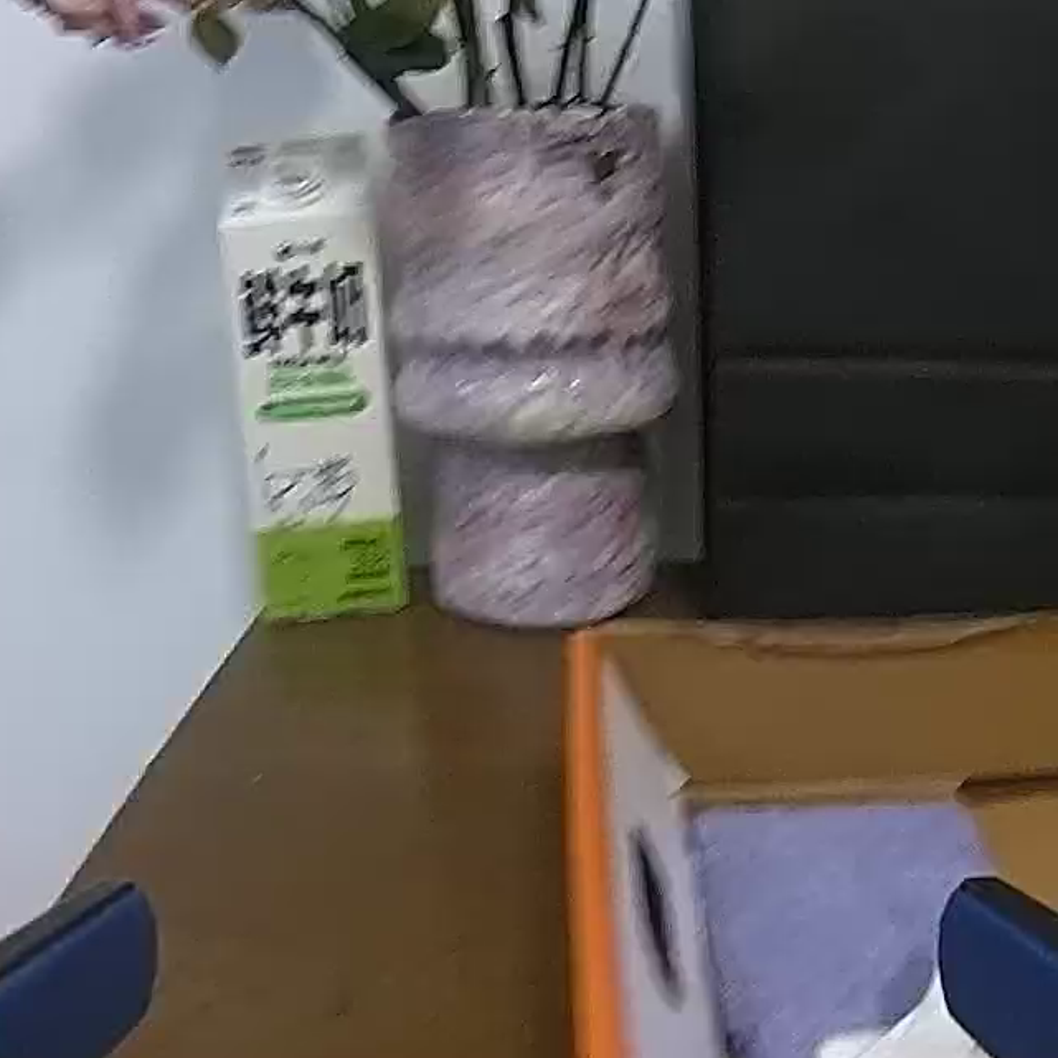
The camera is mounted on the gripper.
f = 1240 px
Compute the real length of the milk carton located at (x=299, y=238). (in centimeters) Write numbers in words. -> Twenty-three centimetres
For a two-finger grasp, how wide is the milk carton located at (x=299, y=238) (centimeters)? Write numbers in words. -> Seven centimetres
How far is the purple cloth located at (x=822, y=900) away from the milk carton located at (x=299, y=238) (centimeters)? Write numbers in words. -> Thirty-eight centimetres
